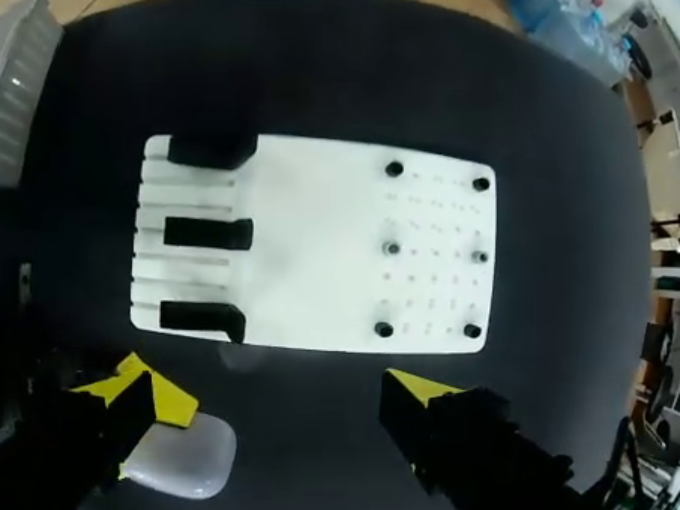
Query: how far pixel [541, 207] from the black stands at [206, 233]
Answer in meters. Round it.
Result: Around 0.30 m.
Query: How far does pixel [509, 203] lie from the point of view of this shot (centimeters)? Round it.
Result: Around 26 cm.
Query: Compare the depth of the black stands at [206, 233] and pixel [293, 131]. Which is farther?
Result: Pixel [293, 131].
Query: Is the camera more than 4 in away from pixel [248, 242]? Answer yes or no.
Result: Yes.
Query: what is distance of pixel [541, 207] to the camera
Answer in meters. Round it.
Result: Around 0.27 m.
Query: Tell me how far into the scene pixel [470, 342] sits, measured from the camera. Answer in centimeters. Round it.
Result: Around 25 cm.
